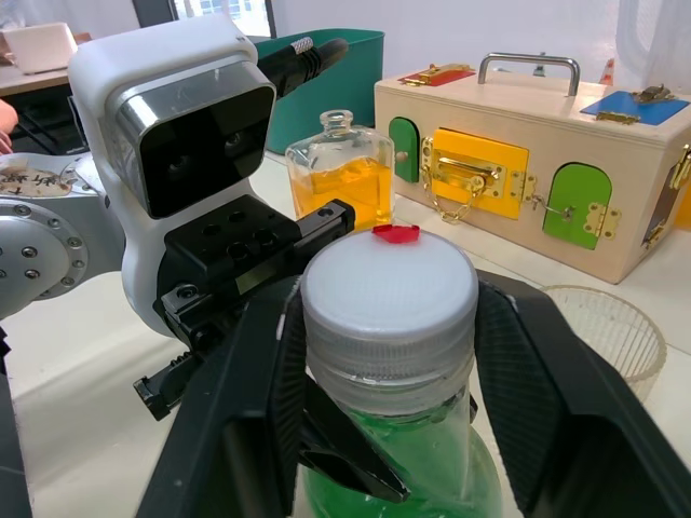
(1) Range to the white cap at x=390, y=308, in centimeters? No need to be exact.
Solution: 8
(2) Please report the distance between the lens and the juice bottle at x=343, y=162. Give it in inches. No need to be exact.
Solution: 15
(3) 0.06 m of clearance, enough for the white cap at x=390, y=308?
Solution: yep
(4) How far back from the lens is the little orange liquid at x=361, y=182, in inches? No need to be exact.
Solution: 15
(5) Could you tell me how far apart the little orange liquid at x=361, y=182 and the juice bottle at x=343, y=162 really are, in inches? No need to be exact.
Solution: 1
